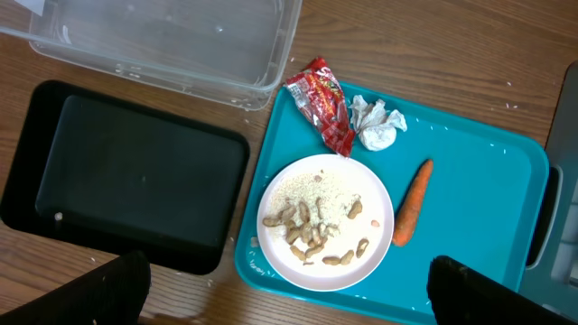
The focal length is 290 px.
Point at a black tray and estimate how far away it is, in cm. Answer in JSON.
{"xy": [127, 168], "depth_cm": 39.4}
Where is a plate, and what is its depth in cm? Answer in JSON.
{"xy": [320, 276], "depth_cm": 40.6}
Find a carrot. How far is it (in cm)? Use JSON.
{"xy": [406, 221], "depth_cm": 39.6}
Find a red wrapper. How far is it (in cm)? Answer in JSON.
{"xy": [313, 87], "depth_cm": 38.4}
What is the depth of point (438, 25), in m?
0.425
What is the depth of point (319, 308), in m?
0.419
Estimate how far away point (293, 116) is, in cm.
40.7
